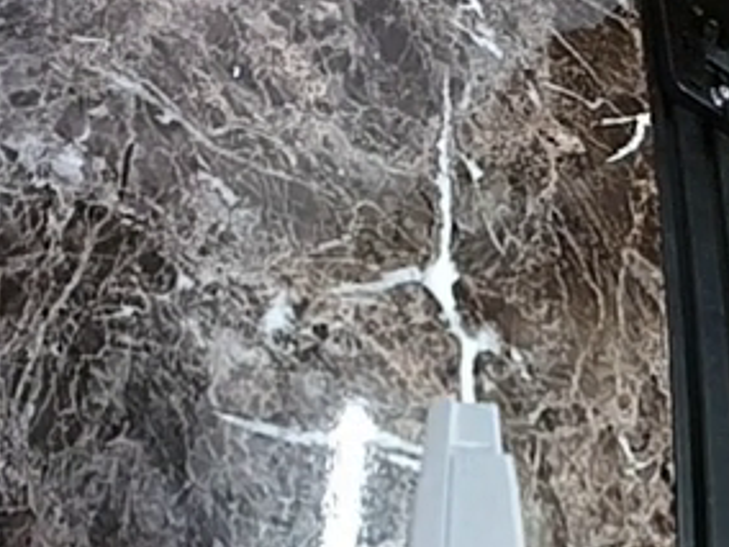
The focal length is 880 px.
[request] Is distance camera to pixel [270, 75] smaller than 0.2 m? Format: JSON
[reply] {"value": false}
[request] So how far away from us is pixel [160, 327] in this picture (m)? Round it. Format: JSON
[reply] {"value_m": 0.25}
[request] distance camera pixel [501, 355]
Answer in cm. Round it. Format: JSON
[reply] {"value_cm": 31}
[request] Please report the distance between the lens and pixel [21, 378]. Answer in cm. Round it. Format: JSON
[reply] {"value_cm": 22}
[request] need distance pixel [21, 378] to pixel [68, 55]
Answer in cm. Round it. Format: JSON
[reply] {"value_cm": 11}
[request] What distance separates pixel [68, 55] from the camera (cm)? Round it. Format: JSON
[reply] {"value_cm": 28}
